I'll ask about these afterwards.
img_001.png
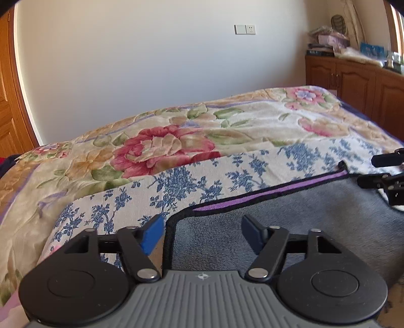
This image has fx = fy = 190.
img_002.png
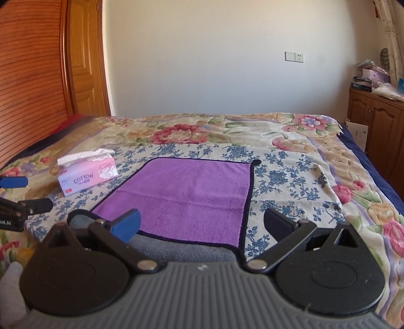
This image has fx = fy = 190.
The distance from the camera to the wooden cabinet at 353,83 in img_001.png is 0.882 m.
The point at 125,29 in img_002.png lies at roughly 1.446 m from the camera.
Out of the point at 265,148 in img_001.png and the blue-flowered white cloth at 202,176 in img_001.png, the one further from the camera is the point at 265,148 in img_001.png.
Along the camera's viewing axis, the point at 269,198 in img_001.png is 0.220 m out.
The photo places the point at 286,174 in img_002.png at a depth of 0.417 m.
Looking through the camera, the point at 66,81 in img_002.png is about 0.797 m away.
